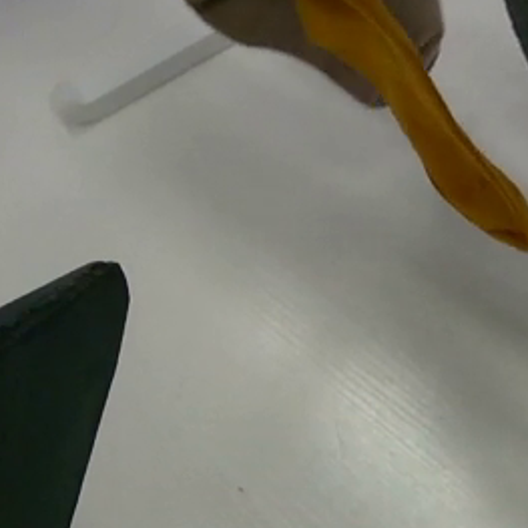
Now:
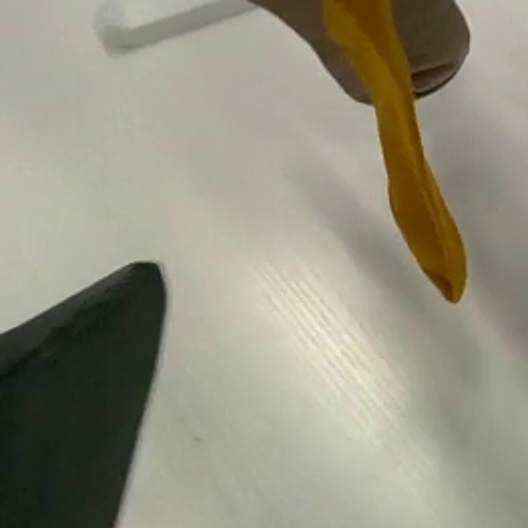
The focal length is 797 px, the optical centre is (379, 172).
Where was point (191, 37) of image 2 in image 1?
[150, 99]
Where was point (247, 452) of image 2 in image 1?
[293, 491]
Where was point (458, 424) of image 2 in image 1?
[497, 415]
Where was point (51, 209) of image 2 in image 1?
hidden
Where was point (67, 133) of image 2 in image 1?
[45, 218]
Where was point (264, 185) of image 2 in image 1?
[252, 226]
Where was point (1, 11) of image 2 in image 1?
out of view
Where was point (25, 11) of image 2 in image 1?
out of view
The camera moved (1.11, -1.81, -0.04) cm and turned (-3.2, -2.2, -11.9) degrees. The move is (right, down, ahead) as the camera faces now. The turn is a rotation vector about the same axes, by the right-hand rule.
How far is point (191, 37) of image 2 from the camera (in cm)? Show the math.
Match in image 1: (150, 99)
Lens distortion: small
Corrected for the turn = (150, 99) rotated by (3.2, 2.2, 11.9) degrees = (205, 13)
Parallax in y = 13 - 37 = -24 px
Pixels from centre = 13 - 172 = -159 px
Depth = (focal length × move down - pixels from centre × move ahead) / parallax = (797 × (-1.81) - (-159) × (-0.04)) / (-24) = (-1442.57 - 6.36) / (-24) = -1448.93 / (-24) = 60.4 cm
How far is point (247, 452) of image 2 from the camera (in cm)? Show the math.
Match in image 1: (293, 491)
Lens distortion: small
Corrected for the turn = (293, 491) rotated by (3.2, 2.2, 11.9) degrees = (267, 419)
Parallax in y = 419 - 452 = -33 px
Pixels from centre = 419 - 172 = 247 px
Depth = (focal length × move down - pixels from centre × move ahead) / parallax = (797 × (-1.81) - 247 × (-0.04)) / (-33) = (-1442.57 - (-9.88)) / (-33) = -1432.69 / (-33) = 43.4 cm
